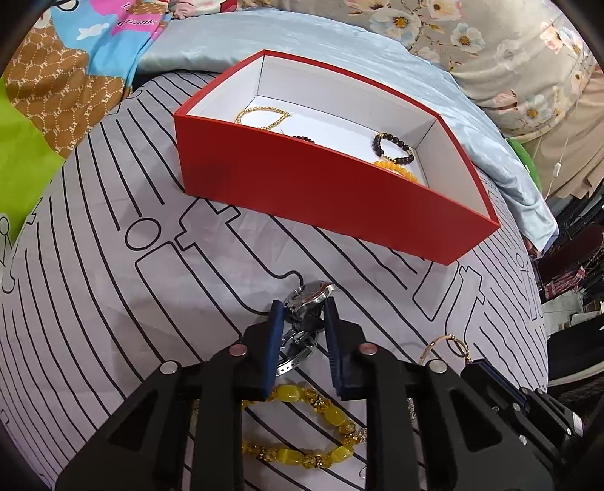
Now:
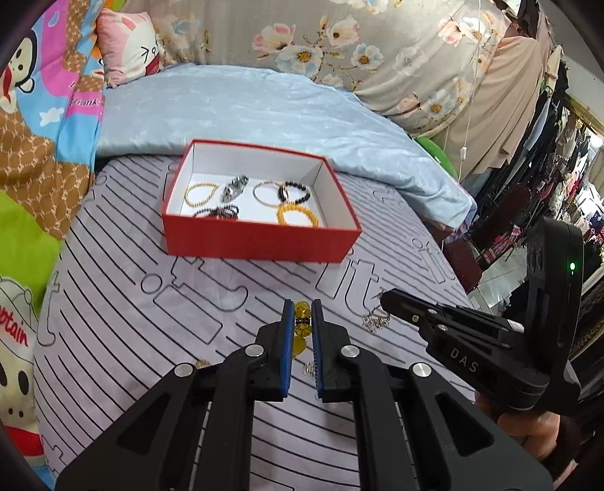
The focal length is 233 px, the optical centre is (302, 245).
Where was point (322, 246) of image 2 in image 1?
[440, 234]
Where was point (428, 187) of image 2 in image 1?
[526, 195]
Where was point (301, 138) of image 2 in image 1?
[403, 91]
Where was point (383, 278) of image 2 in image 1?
[488, 300]
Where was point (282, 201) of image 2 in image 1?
[378, 155]
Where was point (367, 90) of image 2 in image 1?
[464, 74]
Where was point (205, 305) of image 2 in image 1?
[221, 293]
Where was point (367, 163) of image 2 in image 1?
[474, 145]
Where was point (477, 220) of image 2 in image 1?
[550, 248]
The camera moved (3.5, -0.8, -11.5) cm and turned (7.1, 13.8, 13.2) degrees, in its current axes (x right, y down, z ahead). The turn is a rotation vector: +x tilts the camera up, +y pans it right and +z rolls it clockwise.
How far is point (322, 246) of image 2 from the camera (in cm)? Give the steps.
In image 1: (440, 234)
Lens distortion: too large to triangulate
Estimated depth ≈ 28.1 cm
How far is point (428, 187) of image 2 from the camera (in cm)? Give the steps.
In image 1: (526, 195)
Lens distortion: too large to triangulate
Estimated depth ≈ 60.2 cm
